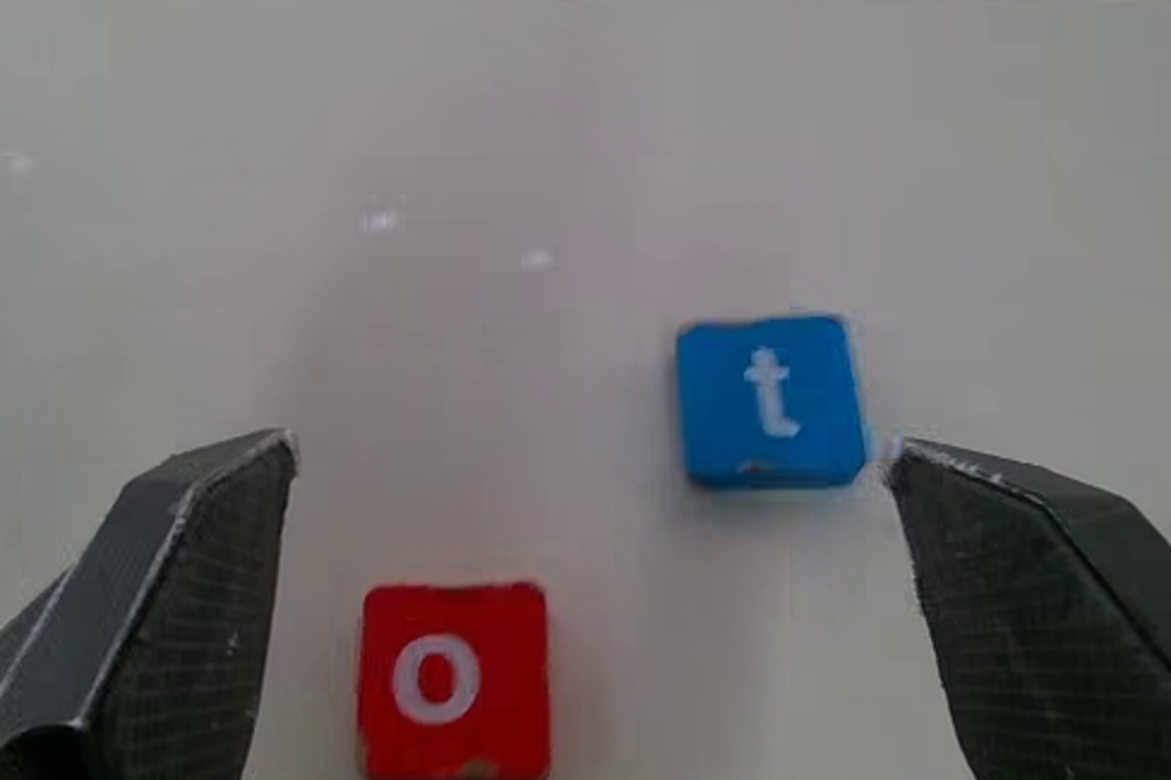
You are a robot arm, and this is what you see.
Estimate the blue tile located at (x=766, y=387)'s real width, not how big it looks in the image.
3.2 cm

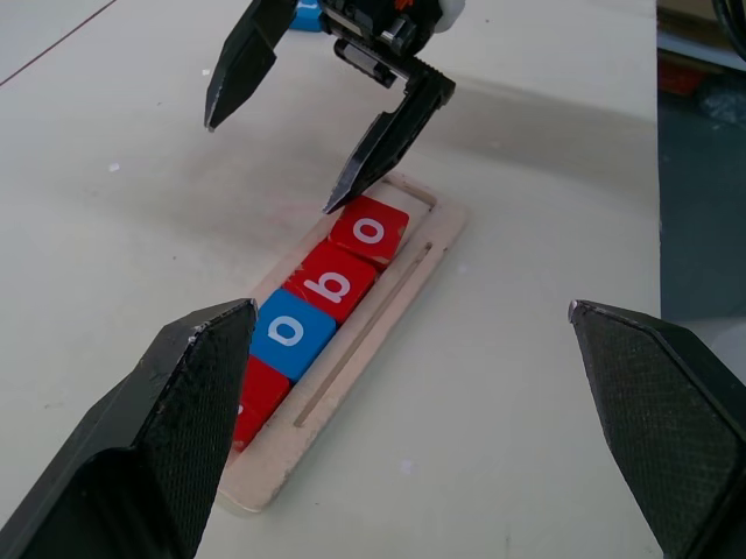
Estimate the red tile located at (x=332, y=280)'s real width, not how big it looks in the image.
3.1 cm

